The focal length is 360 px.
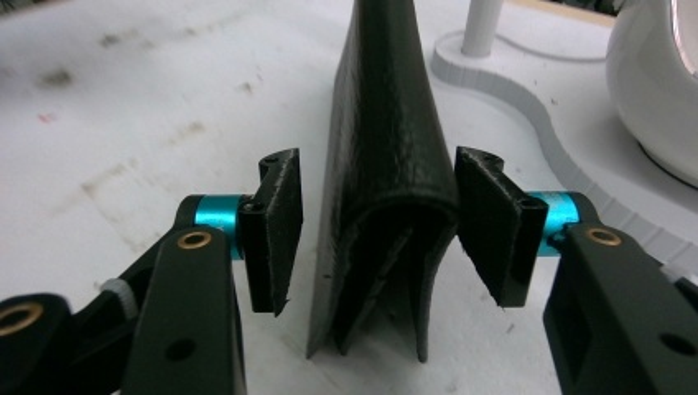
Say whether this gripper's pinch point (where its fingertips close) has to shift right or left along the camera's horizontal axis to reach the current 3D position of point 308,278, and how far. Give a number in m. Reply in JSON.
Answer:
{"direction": "left", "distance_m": 0.026}

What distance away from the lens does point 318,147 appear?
0.686 feet

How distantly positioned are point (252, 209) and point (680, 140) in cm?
16.0

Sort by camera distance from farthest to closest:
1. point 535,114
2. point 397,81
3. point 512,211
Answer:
point 535,114 > point 397,81 > point 512,211

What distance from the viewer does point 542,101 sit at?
0.674ft

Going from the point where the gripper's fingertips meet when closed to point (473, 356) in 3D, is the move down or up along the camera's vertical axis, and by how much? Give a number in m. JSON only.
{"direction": "down", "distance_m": 0.051}

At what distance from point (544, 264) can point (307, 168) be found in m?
0.12

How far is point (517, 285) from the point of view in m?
0.09

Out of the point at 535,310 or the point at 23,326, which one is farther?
the point at 535,310

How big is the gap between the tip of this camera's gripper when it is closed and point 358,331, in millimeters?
52

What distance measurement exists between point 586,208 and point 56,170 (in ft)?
0.86

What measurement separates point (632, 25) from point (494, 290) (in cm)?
13.5

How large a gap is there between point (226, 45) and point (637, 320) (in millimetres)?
326

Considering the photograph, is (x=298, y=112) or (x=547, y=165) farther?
(x=298, y=112)

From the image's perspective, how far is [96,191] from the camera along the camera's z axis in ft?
0.65

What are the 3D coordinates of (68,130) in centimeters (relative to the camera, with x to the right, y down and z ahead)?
(-18.6, -4.4, 23.5)

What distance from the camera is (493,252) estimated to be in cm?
8.9

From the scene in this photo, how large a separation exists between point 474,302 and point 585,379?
80mm

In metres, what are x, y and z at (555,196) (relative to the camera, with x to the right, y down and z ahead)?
(0.051, 0.000, 0.088)

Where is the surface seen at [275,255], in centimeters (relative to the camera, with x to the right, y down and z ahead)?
(-1.7, 1.4, 8.4)

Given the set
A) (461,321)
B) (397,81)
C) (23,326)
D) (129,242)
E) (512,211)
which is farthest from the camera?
(129,242)

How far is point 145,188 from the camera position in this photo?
19.6cm

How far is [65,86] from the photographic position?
27.4 centimetres

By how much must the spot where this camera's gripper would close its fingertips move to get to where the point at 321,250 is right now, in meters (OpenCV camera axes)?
(-0.020, 0.017, 0.042)

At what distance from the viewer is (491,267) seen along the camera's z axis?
0.09 meters

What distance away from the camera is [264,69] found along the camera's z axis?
0.27 metres
